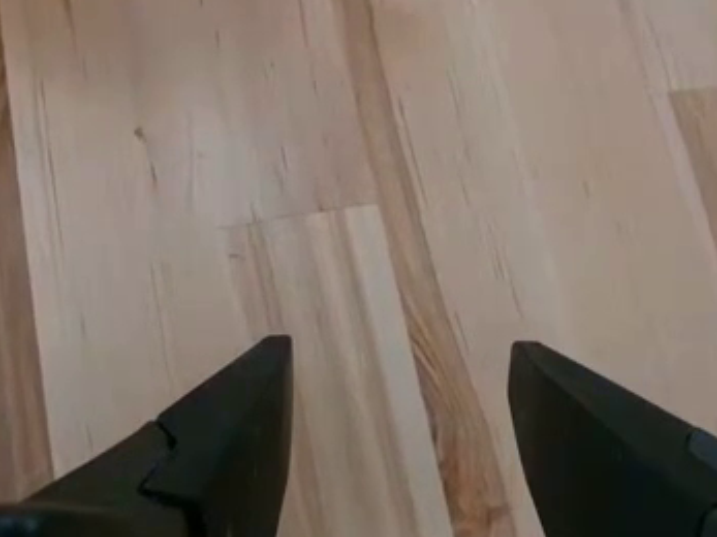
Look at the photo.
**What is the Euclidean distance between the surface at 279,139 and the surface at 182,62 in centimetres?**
3.3 cm

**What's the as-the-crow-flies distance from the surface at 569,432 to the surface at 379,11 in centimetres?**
14.2 cm

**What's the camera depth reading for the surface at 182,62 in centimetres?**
17.7 cm

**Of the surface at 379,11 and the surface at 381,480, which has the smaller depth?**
the surface at 381,480

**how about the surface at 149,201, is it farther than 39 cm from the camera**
no

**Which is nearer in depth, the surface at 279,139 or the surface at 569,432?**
the surface at 569,432

